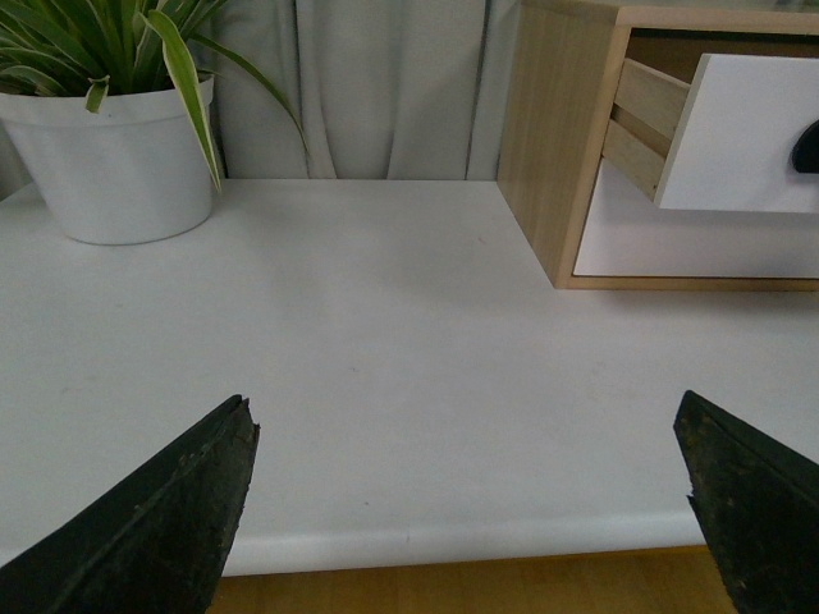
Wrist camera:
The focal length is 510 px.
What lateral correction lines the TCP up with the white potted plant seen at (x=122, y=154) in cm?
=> left 25.4
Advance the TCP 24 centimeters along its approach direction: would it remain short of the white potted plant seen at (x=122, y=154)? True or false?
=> True.
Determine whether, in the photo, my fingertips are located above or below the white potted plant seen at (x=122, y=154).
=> Below.
